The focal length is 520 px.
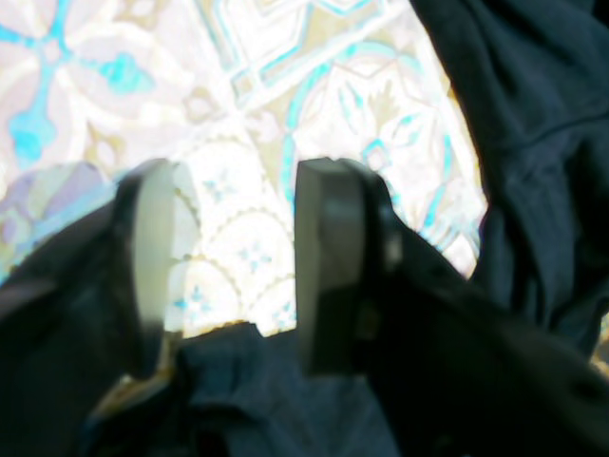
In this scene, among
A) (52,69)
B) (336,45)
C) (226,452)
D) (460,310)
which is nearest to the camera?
(460,310)

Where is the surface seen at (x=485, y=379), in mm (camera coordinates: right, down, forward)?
(24, 20, 71)

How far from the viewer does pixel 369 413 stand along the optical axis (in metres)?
0.209

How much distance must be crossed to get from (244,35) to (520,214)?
0.157 meters

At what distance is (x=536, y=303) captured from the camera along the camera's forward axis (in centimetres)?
27.2

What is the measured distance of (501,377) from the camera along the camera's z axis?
2.69 inches

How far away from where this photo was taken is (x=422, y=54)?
8.44 inches

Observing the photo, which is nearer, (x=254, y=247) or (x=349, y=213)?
(x=349, y=213)

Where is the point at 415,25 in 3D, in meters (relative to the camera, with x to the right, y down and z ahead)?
(0.043, -0.081, 0.211)

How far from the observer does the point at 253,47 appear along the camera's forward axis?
172mm

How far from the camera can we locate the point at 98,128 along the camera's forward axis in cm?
14.7

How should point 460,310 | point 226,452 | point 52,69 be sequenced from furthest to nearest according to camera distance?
point 226,452
point 52,69
point 460,310

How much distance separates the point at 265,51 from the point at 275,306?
90mm

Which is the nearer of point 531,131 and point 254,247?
point 254,247

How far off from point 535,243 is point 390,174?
9.5 centimetres

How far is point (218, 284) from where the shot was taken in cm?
17.5

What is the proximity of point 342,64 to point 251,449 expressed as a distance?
0.138 meters

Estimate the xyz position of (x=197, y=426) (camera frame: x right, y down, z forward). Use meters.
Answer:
(-0.035, 0.063, 0.163)

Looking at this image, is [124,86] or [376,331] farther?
[124,86]

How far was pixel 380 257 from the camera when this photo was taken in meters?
0.088

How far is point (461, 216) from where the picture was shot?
0.238m

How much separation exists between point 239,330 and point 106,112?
0.084 meters

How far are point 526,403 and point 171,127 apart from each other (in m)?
0.129
